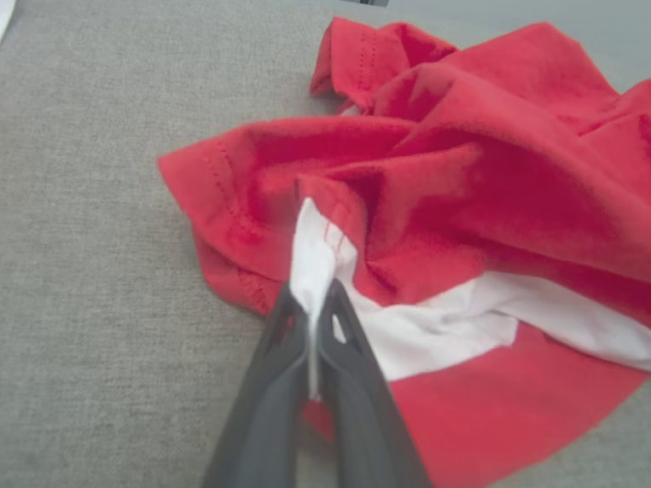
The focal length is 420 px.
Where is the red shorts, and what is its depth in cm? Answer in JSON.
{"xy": [541, 190], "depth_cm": 11.2}
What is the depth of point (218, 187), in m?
0.12
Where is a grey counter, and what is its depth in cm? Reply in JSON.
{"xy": [73, 233], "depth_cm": 13.5}
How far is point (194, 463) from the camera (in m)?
0.11
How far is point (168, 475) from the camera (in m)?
0.11
